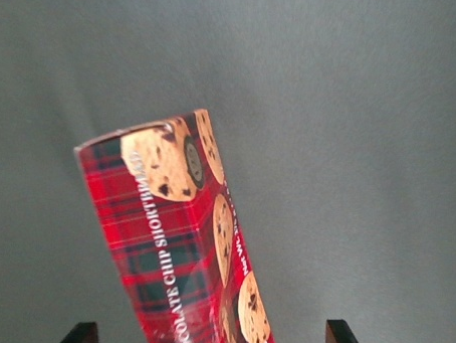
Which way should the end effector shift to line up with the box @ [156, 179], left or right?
left

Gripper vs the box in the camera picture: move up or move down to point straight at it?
up

